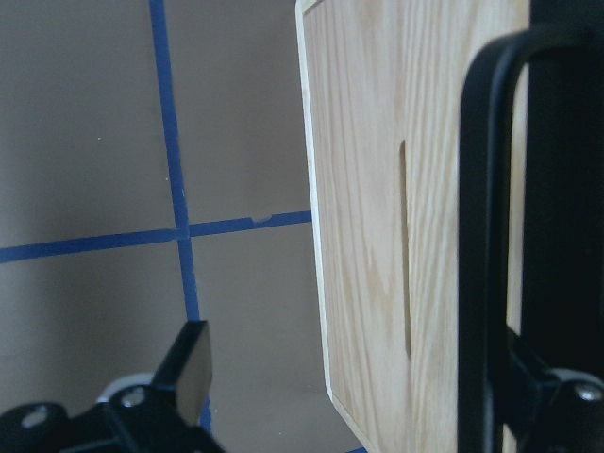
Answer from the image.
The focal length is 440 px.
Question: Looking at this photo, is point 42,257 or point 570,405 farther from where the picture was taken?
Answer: Point 42,257.

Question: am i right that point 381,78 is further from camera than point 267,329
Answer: Nope.

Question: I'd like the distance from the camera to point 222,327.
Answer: About 362 millimeters.

